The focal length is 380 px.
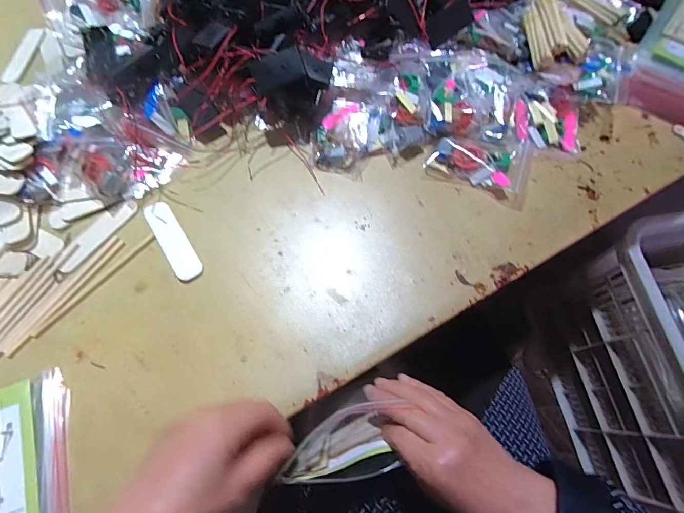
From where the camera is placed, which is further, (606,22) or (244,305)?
(606,22)

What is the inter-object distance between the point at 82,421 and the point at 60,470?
0.130 ft

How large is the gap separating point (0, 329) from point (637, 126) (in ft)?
2.457

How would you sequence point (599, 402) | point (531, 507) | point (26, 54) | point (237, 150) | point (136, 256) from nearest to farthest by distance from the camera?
1. point (531, 507)
2. point (136, 256)
3. point (237, 150)
4. point (26, 54)
5. point (599, 402)

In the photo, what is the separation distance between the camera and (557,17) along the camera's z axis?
18.24 inches

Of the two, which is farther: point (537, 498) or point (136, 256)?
point (136, 256)

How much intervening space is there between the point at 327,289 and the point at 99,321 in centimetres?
23.5

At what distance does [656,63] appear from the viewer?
460 mm

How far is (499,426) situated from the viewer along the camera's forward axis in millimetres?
495

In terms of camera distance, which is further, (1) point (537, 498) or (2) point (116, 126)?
(2) point (116, 126)

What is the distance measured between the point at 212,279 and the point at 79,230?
168mm

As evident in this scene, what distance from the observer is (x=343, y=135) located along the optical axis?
0.441 meters

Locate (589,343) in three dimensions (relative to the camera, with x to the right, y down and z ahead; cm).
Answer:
(40.4, 14.2, 62.1)

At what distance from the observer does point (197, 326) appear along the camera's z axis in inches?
15.10

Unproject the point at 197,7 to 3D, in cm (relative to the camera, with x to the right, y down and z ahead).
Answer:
(-17.3, -29.8, 45.8)

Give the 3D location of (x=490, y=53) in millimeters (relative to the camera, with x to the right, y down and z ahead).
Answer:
(189, -257, 483)

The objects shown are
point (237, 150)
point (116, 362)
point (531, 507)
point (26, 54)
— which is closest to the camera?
point (531, 507)

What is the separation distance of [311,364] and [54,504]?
0.239 m

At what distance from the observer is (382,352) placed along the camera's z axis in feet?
1.214

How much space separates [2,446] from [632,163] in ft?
2.299

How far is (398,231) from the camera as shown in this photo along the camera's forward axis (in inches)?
16.44

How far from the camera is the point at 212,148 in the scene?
18.37 inches

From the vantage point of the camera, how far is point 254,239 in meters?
0.419
